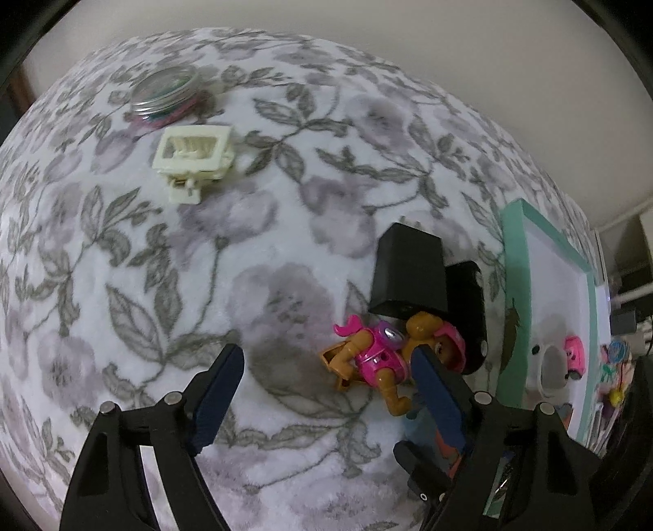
Estimate the distance between the camera and the toy dog at [385, 359].
I'd say 120 mm.

Estimate the distance between the camera and pixel [440, 116].
I'd say 233 mm.

Estimate the distance between the camera and pixel [264, 374].
I'd say 126 mm.

Estimate the distance between the camera and pixel [476, 139].
I'd say 240 mm.

